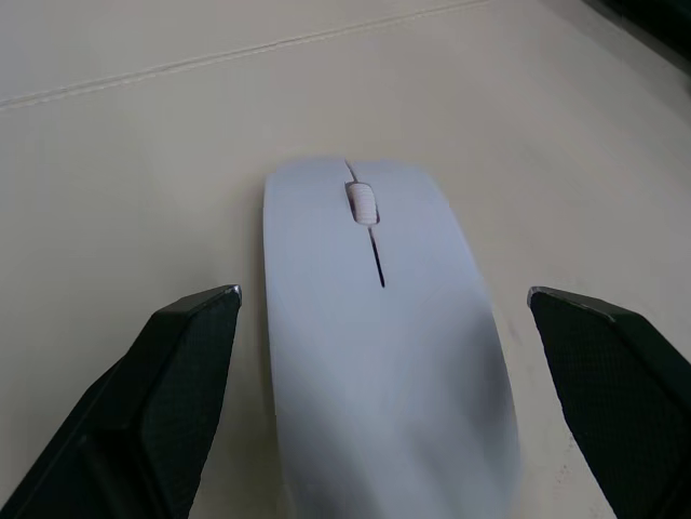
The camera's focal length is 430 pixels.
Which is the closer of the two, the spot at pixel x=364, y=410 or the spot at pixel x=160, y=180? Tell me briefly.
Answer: the spot at pixel x=364, y=410
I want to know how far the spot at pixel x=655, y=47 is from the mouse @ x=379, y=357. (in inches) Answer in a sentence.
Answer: I'd say 12.2 in.
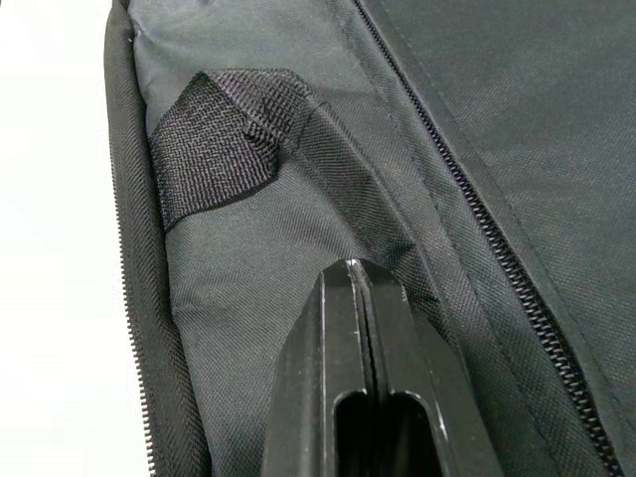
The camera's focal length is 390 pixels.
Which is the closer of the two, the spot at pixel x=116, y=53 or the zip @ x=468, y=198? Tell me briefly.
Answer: the zip @ x=468, y=198
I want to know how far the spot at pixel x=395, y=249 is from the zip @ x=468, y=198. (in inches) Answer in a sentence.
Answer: I'd say 0.9 in.
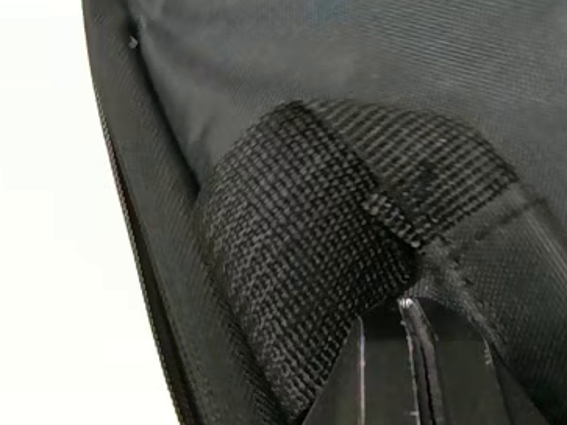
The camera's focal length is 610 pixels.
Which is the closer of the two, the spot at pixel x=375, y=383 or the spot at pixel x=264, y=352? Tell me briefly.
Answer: the spot at pixel x=375, y=383
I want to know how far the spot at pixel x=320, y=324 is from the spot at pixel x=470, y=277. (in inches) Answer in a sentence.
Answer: I'd say 1.0 in.
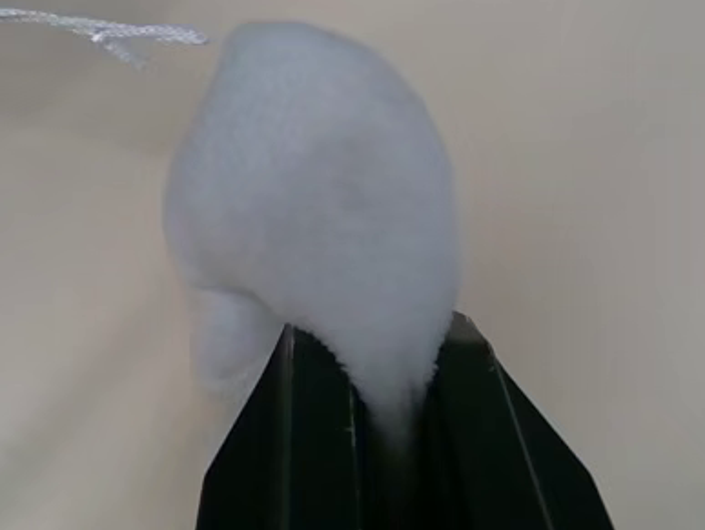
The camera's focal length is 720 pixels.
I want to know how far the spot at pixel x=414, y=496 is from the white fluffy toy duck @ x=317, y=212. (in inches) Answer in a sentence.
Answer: I'd say 1.2 in.
